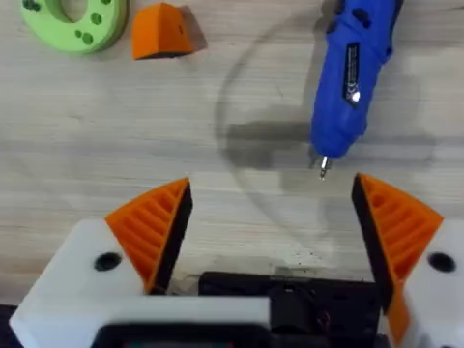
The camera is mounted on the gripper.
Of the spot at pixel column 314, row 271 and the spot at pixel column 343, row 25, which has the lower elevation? the spot at pixel column 314, row 271
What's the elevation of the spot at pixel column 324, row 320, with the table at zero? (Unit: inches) 0.9 in
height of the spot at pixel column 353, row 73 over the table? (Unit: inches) 1.8 in
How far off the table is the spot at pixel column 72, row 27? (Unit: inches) 0.8 in
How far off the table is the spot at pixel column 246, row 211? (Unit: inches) 0.0 in
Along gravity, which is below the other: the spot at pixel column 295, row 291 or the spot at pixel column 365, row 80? the spot at pixel column 295, row 291
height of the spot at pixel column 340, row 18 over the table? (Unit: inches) 1.4 in
